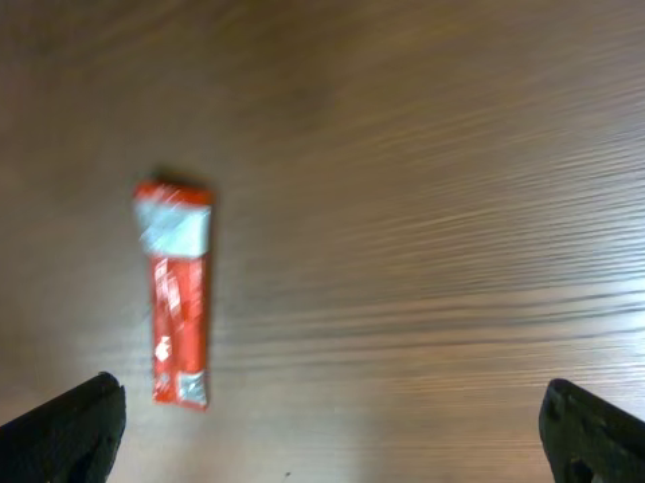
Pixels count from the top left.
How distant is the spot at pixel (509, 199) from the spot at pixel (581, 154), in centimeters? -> 2.9 centimeters
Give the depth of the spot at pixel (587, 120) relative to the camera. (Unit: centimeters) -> 14.8 centimeters
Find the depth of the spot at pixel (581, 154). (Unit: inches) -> 6.1 inches
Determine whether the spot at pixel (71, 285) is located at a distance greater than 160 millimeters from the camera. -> yep
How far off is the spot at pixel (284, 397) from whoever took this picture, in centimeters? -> 25.6 centimeters
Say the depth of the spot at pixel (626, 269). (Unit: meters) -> 0.169 meters
